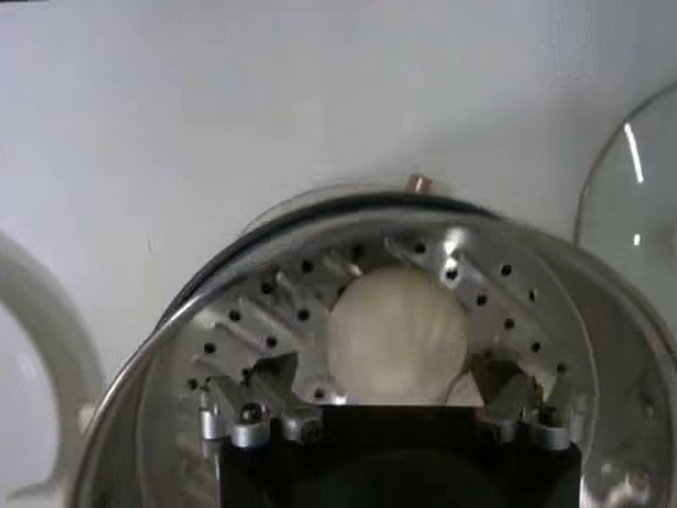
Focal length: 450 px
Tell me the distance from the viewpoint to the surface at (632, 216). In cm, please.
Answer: 41.3 centimetres
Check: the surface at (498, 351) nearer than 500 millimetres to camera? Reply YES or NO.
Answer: YES
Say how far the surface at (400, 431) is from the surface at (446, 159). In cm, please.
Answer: 28.3 centimetres
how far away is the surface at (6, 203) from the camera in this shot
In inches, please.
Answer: 14.2 inches
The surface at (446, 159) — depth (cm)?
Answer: 38.7 centimetres
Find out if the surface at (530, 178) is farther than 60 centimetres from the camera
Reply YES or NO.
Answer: NO
